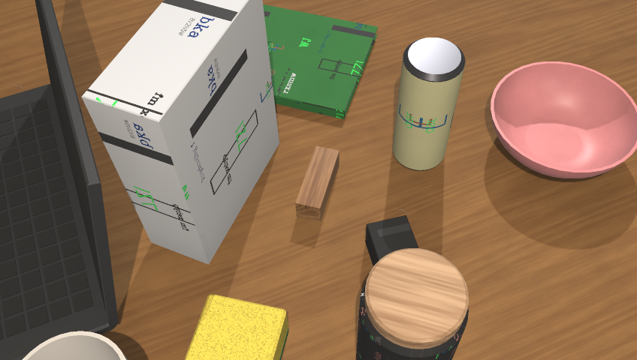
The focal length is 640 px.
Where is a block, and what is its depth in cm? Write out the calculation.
Location: (317, 184)
Endpoints: (305, 218), (329, 149)
Span in pixels = √((329 − 305)² + (218 − 149)²) = 73 px
Real span ≈ 7.4 cm
Distance = focal length × real span / span in pixels = 640 × 7.4 / 73 = 64.9 cm
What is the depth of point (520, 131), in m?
0.66
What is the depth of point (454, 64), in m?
0.53
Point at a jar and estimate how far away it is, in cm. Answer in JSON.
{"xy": [412, 308], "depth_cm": 39.9}
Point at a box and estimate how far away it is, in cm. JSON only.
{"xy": [189, 118], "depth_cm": 45.7}
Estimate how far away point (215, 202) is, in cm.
54.9
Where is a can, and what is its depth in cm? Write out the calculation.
Location: (427, 102)
Endpoints: (398, 100), (454, 107)
Span in pixels = √((454 − 398)² + (107 − 100)²) = 56 px
Real span ≈ 5.0 cm
Distance = focal length × real span / span in pixels = 640 × 5.0 / 56 = 57.1 cm
